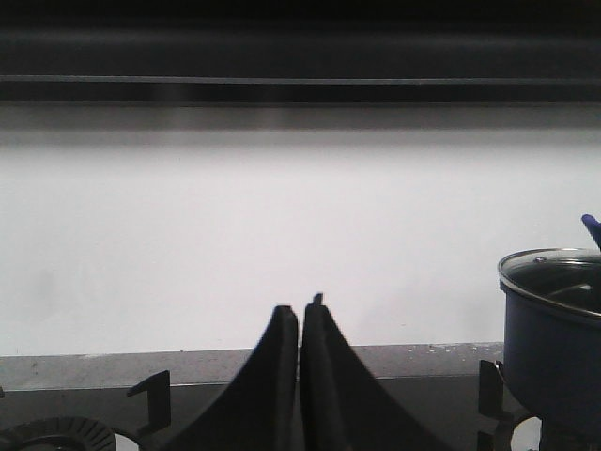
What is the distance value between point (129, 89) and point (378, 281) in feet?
1.227

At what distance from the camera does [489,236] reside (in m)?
0.601

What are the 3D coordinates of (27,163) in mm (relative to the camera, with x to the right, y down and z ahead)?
(-326, -51, 557)

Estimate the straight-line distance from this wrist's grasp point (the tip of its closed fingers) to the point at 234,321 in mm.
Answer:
502

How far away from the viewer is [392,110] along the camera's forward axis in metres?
0.576

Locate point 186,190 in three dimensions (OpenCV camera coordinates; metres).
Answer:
(-0.142, -0.020, 0.572)

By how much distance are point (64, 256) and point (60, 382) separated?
146 millimetres

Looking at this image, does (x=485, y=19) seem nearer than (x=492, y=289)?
Yes

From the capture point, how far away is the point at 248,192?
1.891 ft

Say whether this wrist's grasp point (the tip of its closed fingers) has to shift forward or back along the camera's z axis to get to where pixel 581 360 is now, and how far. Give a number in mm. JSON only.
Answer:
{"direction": "forward", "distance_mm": 172}

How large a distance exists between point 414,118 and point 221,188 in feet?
0.839

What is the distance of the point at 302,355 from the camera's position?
9.3cm

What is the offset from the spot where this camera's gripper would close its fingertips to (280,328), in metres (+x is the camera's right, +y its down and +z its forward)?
(-0.004, -0.008, -0.021)

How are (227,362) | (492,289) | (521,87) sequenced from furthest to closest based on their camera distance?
(492,289), (227,362), (521,87)

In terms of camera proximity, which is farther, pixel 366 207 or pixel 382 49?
pixel 366 207

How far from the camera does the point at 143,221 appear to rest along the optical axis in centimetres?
57.4

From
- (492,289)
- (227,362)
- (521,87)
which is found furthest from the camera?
(492,289)

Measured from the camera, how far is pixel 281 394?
0.073m

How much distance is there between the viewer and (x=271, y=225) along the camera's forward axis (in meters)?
0.584

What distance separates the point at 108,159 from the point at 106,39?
5.41 inches

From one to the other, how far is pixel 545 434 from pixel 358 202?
31.2cm

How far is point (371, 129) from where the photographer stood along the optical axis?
0.576m

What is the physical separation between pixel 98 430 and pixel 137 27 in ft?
1.301

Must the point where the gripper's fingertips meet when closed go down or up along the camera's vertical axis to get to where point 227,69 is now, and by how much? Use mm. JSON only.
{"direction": "up", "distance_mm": 181}

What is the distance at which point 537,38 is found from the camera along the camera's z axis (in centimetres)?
54.8

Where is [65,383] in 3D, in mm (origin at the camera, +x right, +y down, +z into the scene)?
(-264, 198, 523)

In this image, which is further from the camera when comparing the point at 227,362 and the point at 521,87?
the point at 227,362
